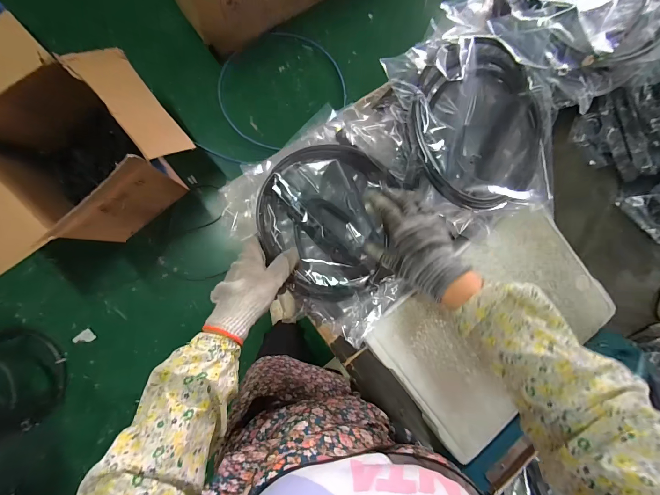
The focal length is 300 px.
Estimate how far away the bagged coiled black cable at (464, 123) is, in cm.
44.4
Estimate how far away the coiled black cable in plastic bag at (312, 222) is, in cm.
46.3
